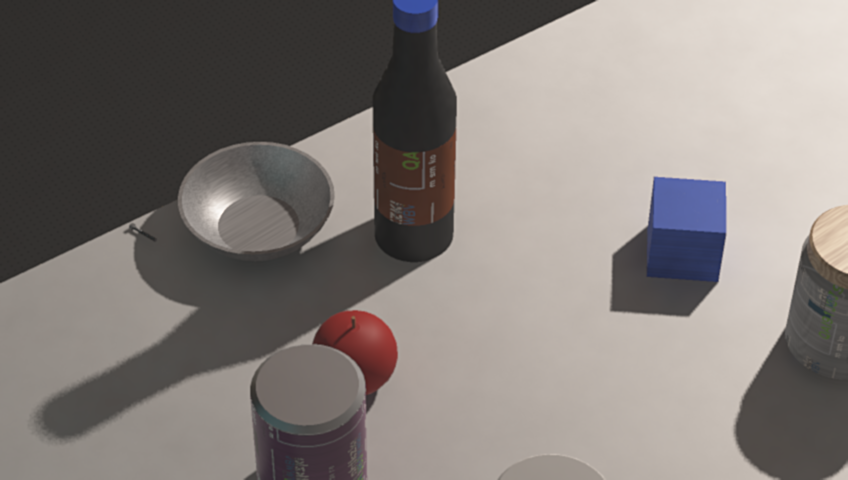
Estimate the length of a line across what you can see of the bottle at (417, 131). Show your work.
Physical size ≈ 5.9 cm
Endpoints: (373, 131), (456, 131)
Size in the image = 456 − 373 = 83 px
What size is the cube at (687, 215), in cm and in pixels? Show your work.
Physical size ≈ 7.4 cm
Endpoints: (683, 279), (690, 179)
Size in the image = √((690 − 683)² + (279 − 179)²) = 100 px
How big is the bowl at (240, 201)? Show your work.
Physical size ≈ 11.5 cm
Endpoints: (178, 201), (333, 201)
Size in the image = 333 − 178 = 155 px
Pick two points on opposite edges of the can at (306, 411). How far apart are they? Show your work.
Physical size ≈ 7.3 cm
Endpoints: (251, 411), (365, 411)
Size in the image = 365 − 251 = 114 px
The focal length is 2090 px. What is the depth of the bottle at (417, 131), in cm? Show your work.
Distance = focal length × physical size / size in the image = 2090 × 5.9 / 83 = 148.6 cm
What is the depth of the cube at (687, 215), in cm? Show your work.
Distance = focal length × physical size / size in the image = 2090 × 7.4 / 100 = 154.7 cm
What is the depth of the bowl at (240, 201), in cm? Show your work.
Distance = focal length × physical size / size in the image = 2090 × 11.5 / 155 = 155.1 cm
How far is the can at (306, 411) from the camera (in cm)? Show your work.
Distance = focal length × physical size / size in the image = 2090 × 7.3 / 114 = 133.8 cm
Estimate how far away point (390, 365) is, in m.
1.449
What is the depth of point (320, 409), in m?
1.325
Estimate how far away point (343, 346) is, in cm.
143.6
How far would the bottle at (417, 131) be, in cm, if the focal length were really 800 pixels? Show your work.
Distance = focal length × physical size / size in the image = 800 × 5.9 / 83 = 56.9 cm
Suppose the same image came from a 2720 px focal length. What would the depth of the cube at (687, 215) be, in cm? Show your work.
Distance = focal length × physical size / size in the image = 2720 × 7.4 / 100 = 201.3 cm
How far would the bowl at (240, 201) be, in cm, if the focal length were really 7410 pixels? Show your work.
Distance = focal length × physical size / size in the image = 7410 × 11.5 / 155 = 549.8 cm
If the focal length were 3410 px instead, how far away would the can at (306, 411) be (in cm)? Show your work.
Distance = focal length × physical size / size in the image = 3410 × 7.3 / 114 = 218.4 cm
